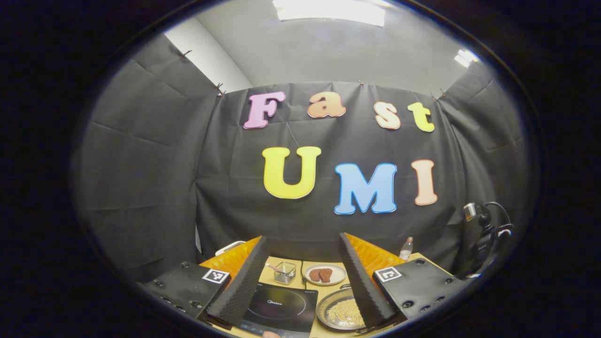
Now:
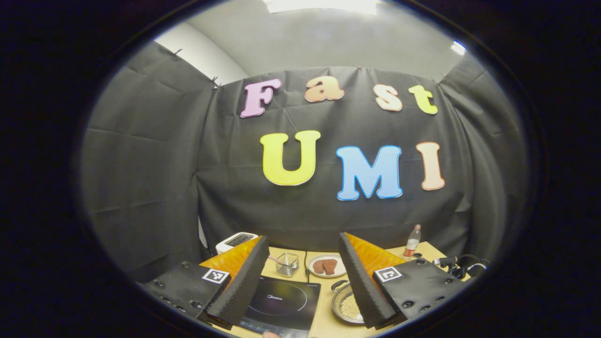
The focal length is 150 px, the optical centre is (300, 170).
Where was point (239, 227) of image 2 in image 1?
[237, 236]
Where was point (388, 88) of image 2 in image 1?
[388, 105]
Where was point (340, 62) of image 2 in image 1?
[343, 77]
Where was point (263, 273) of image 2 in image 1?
[261, 279]
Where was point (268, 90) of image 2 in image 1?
[272, 102]
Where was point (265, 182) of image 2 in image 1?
[265, 194]
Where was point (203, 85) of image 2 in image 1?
[208, 91]
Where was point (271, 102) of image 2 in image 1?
[274, 115]
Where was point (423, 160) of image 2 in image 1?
[417, 177]
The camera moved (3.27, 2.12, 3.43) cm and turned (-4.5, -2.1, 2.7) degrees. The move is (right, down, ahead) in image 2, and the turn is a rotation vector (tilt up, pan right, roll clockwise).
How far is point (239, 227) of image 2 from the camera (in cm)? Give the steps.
In image 1: (237, 236)
Lens distortion: too large to triangulate
Depth by eye ~ 85.2 cm
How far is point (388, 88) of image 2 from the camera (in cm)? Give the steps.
In image 1: (388, 105)
Lens distortion: too large to triangulate
Depth by eye ~ 75.0 cm
